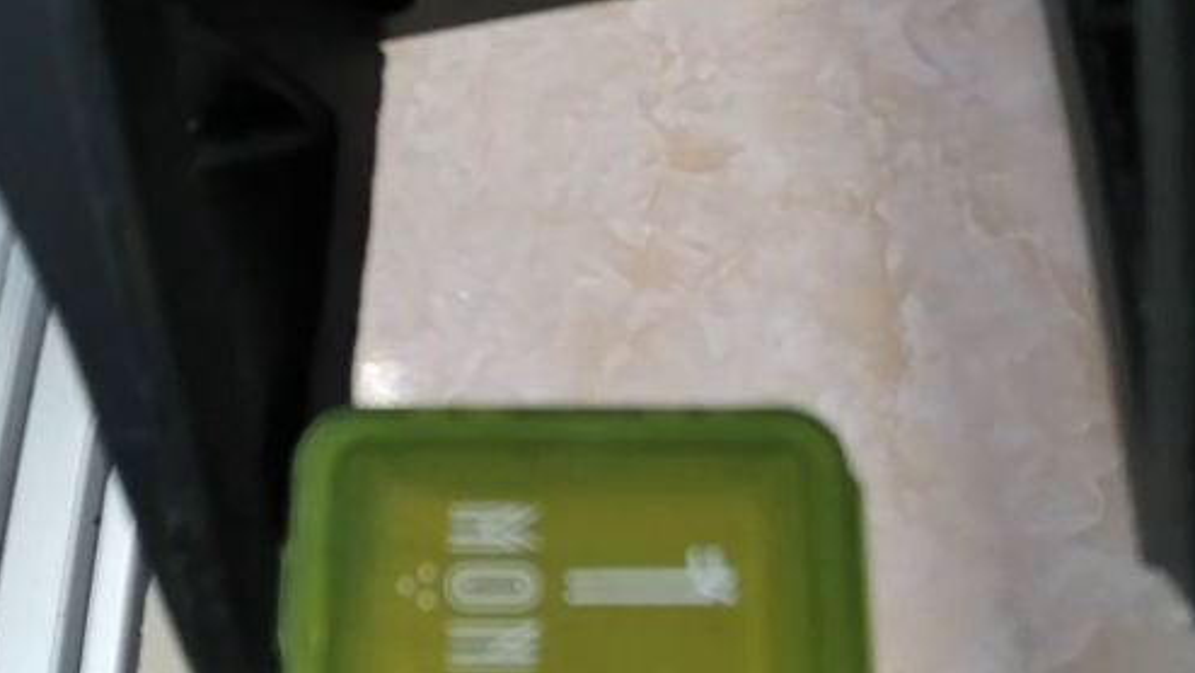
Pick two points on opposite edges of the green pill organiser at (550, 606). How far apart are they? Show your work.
Real span ~ 4.0 cm
Opposite edges: (284, 659), (867, 659)
Span in the image = 867 - 284 = 583 px
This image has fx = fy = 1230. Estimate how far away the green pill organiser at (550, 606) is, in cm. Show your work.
Distance = focal length * real span / span in the image = 1230 * 4.0 / 583 = 8.4 cm
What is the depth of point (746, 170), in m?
0.32
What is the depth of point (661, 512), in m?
0.09
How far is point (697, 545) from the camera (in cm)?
8.4
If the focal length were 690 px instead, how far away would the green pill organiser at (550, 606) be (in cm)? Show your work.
Distance = focal length * real span / span in the image = 690 * 4.0 / 583 = 4.7 cm
